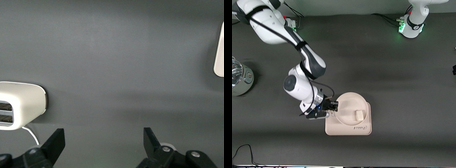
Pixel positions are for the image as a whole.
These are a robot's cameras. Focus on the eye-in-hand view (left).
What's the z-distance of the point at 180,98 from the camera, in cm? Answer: 56.1 centimetres
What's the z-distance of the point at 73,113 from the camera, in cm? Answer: 59.7 centimetres
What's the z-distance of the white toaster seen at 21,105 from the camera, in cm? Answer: 43.8 centimetres
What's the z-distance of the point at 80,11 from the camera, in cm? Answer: 51.4 centimetres
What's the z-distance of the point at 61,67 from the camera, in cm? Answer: 56.0 centimetres
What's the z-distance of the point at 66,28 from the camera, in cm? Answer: 52.9 centimetres
